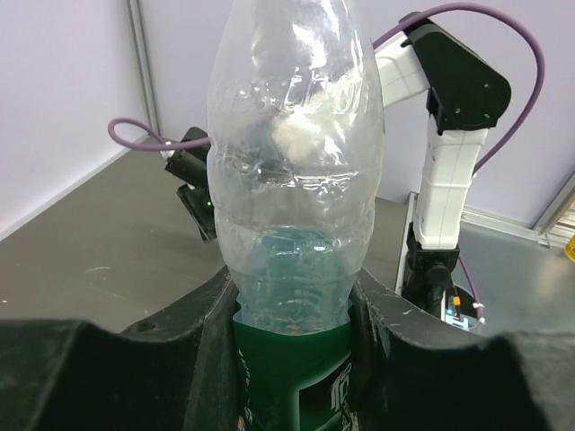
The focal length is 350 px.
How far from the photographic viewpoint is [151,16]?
32.03 inches

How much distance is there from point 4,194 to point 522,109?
1014 millimetres

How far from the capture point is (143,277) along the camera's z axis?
0.61m

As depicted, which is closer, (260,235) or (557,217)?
(260,235)

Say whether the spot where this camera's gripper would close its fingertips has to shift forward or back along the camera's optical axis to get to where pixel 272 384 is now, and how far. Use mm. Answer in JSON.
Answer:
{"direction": "back", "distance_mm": 53}

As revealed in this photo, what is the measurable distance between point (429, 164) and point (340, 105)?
395 millimetres

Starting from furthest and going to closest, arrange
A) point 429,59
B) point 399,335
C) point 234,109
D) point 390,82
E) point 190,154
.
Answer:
1. point 190,154
2. point 390,82
3. point 429,59
4. point 234,109
5. point 399,335

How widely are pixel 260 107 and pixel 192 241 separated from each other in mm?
632

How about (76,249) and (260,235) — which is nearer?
(260,235)

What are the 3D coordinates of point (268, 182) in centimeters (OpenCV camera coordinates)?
(-0.6, -0.8, 8.6)

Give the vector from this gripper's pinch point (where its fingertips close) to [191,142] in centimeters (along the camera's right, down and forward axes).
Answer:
(-12.8, -11.2, 29.3)

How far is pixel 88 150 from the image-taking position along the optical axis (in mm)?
822

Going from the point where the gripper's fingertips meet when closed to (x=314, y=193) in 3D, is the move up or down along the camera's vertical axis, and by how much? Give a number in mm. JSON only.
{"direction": "up", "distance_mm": 25}

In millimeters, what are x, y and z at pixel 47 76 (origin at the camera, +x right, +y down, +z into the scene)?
(-477, -272, 676)

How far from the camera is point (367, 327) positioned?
7.9 centimetres

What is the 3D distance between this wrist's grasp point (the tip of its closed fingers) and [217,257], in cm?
53.2

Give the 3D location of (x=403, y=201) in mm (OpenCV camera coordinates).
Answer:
(282, -37, 887)

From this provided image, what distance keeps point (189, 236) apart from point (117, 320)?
0.20 metres

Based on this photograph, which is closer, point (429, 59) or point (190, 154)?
point (429, 59)

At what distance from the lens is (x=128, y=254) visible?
2.113 feet

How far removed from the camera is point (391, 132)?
0.79 m

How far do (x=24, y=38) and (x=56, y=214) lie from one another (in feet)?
1.06

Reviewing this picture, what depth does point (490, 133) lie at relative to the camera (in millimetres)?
725

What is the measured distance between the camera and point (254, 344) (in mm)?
96

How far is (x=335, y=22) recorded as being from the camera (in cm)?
8.6

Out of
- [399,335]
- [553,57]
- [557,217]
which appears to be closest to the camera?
[399,335]

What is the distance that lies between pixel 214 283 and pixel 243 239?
24 mm
